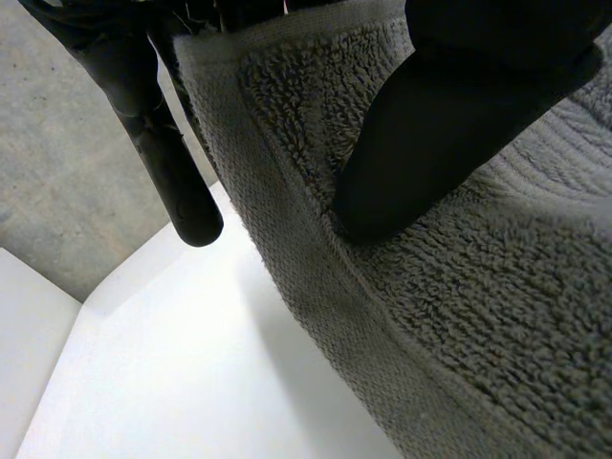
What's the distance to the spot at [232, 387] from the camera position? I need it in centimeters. The depth is 18.3 centimeters.
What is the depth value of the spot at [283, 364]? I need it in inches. 6.8 inches or so.
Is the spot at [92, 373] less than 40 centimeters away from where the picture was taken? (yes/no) yes
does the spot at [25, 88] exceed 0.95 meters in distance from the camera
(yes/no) no
